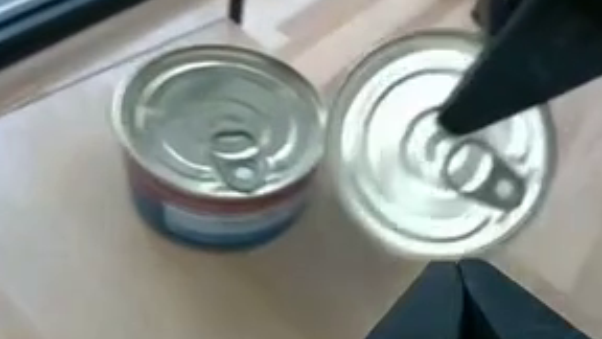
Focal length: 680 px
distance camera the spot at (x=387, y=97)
approximately 10.2 in
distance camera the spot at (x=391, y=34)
approximately 19.2 in
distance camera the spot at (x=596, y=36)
approximately 8.9 in
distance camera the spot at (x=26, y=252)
approximately 11.2 in
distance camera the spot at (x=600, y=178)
approximately 16.9 in
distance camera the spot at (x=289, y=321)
approximately 11.0 in
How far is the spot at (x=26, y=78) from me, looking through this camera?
approximately 15.8 in
